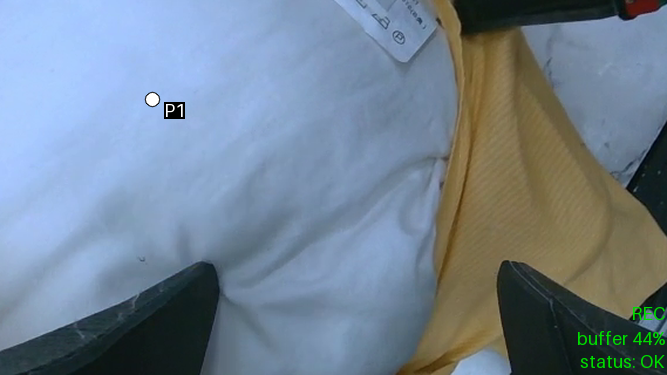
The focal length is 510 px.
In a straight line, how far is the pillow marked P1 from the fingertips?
Around 7.8 cm

